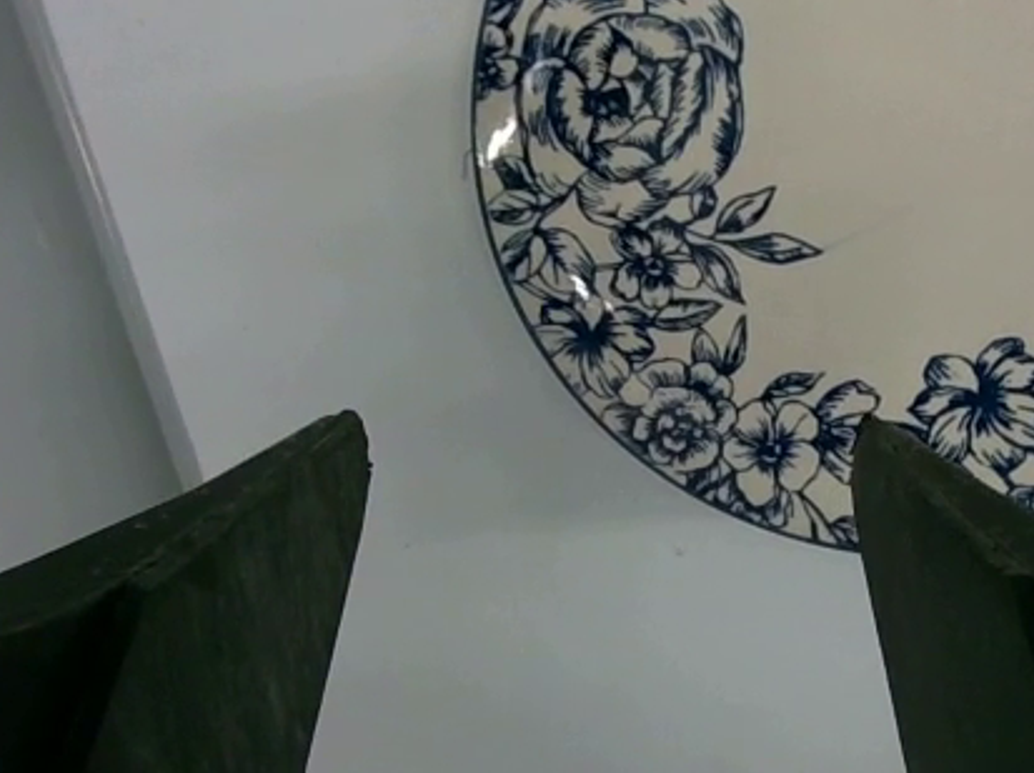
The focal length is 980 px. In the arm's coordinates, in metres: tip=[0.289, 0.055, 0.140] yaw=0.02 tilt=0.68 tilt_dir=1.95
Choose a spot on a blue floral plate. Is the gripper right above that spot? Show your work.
Blue floral plate: at (952, 68)
Going straight down, the gripper lands at: (756, 277)
Gap right in the picture: about 0.049 m
Gap up in the picture: about 0.055 m
Picture right, in the arm's axes = (cos(yaw), sin(yaw)) = (cos(0.02), sin(0.02)) = (1.000, 0.020)
Picture up, in the arm's axes = (-sin(yaw), cos(yaw)) = (-0.020, 1.000)
Move = gap right * picture right + gap up * picture up = 0.049 * (1.000, 0.020) + 0.055 * (-0.020, 1.000) = (0.048, 0.056) m
New position = tip + move = (0.289, 0.055) + (0.048, 0.056) = (0.337, 0.111) m
Distance to move = sqrt(0.048^2 + 0.056^2) = 0.074 m
Lined up (within 0.02 m)? 0.074 >= 0.02, so no
